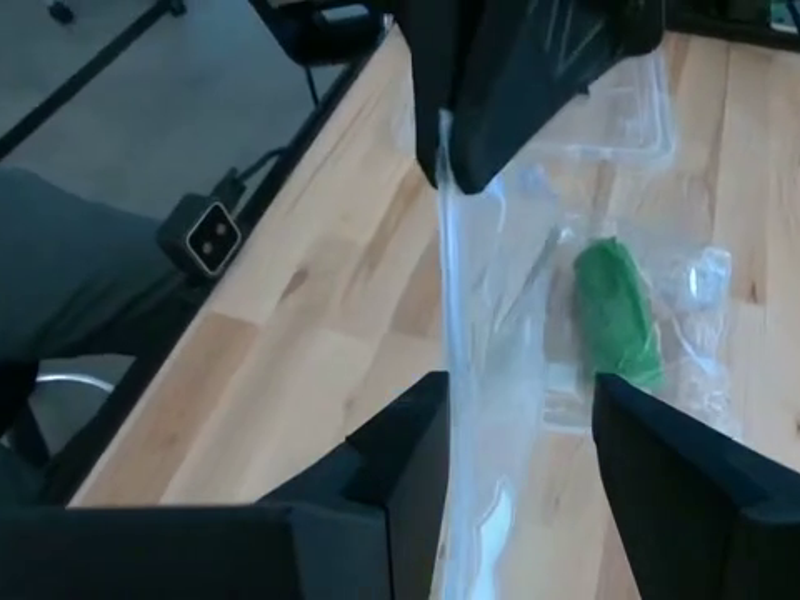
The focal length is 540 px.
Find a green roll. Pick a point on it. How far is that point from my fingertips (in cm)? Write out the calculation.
Where the fingertips would meet: at (525, 395), depth ≈ 10.9 cm
Green roll: at (615, 309), depth ≈ 35.5 cm
Forward = object depth - fingertip depth = 35.5 - 10.9 = 24.6 cm
Right of the fingertips ≈ 8.3 cm
Down from the fingertips ≈ -1.4 cm
Total distance = √(forward² + right² + down²) = √(24.6² + 8.3² + (-1.4)²) = 26.0 cm
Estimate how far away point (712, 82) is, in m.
0.536
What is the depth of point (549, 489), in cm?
33.0
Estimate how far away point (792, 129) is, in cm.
50.0
